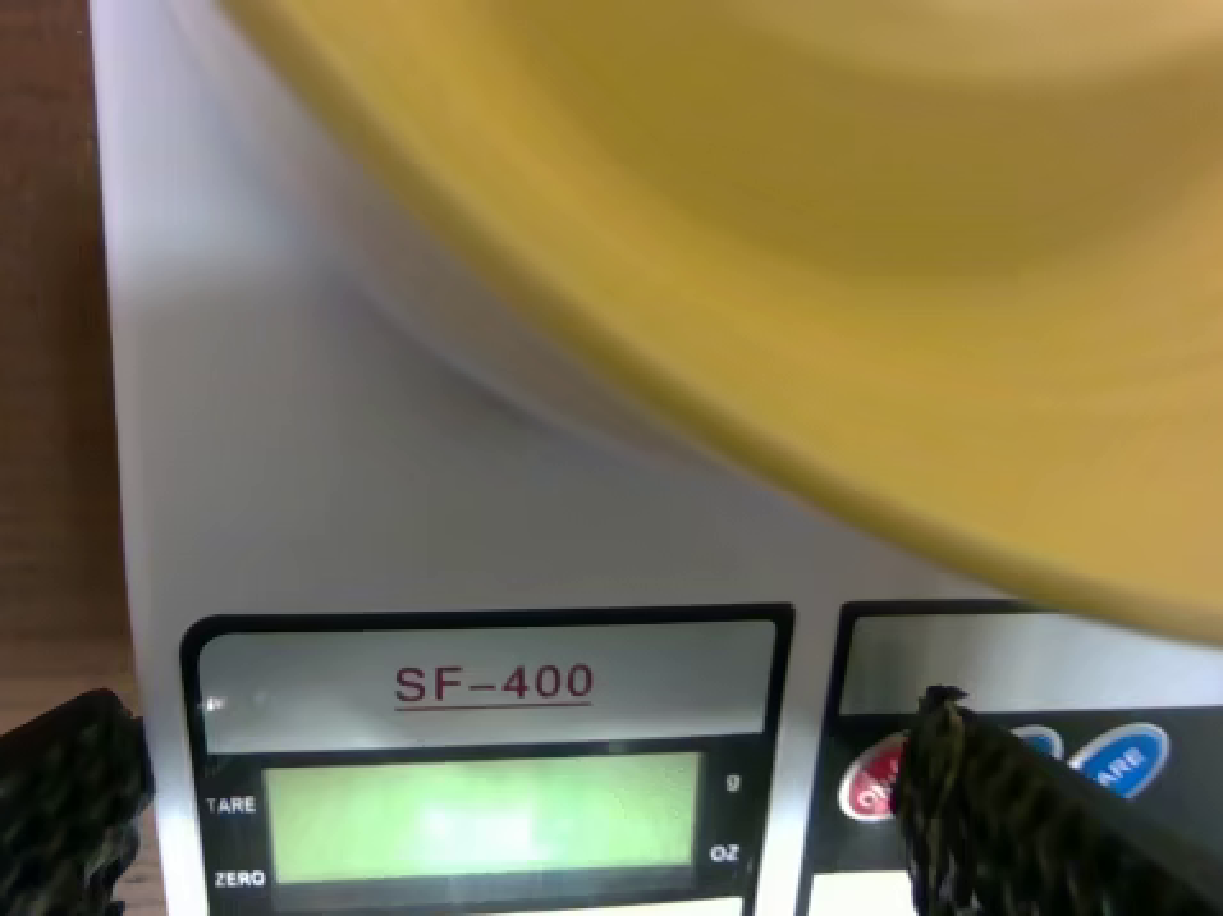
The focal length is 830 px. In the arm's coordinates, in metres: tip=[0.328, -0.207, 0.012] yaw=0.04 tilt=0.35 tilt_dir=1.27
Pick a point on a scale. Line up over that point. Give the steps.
Scale: at (536, 666)
Going straight down, the gripper lands at: (524, 752)
Offset right in the image ≈ 0.000 m
Offset up in the image ≈ 0.011 m
Image right, in the arm's axes = (cos(yaw), sin(yaw)) = (cos(0.04), sin(0.04)) = (0.999, 0.040)
Image up, in the arm's axes = (-sin(yaw), cos(yaw)) = (-0.040, 0.999)
Move = offset right × image right + offset up × image up = 0.000 × (0.999, 0.040) + 0.011 × (-0.040, 0.999) = (0.000, 0.011) m
Goal = tip + move = (0.328, -0.207) + (0.000, 0.011) = (0.328, -0.196) m
Distance to move = √(0.000² + 0.011²) = 0.011 m
Lined up already (within 0.02 m)? 0.011 < 0.02, so yes
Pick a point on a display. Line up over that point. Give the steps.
Display: at (507, 814)
Going straight down, the gripper lands at: (524, 752)
Offset right in the image ≈ -0.002 m
Offset up in the image ≈ -0.008 m
Image right, in the arm's axes = (cos(yaw), sin(yaw)) = (cos(0.04), sin(0.04)) = (0.999, 0.040)
Image up, in the arm's axes = (-sin(yaw), cos(yaw)) = (-0.040, 0.999)
Move = offset right × image right + offset up × image up = -0.002 × (0.999, 0.040) + (-0.008) × (-0.040, 0.999) = (-0.002, -0.008) m
Goal = tip + move = (0.328, -0.207) + (-0.002, -0.008) = (0.326, -0.215) m
Distance to move = √((-0.002)² + (-0.008)²) = 0.008 m
Lined up already (within 0.02 m)? 0.008 < 0.02, so yes
